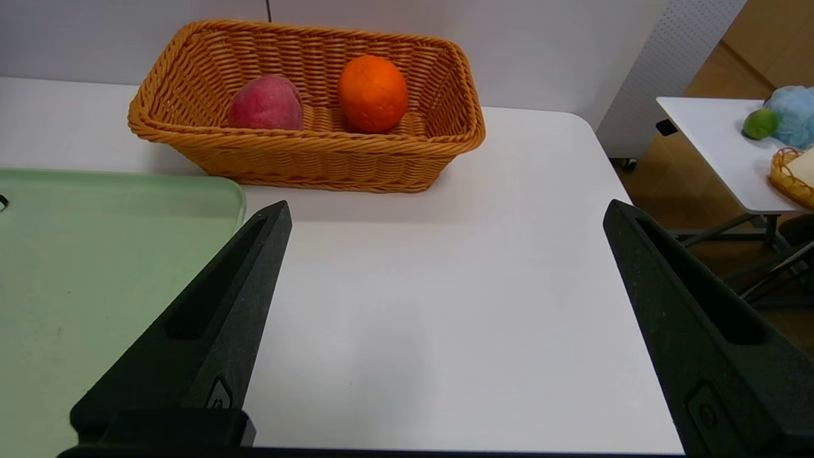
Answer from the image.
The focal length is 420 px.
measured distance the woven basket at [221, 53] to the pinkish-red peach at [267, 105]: 5.5 inches.
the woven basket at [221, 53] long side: 11.5 inches.
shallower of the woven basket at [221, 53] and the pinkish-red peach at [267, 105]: The pinkish-red peach.
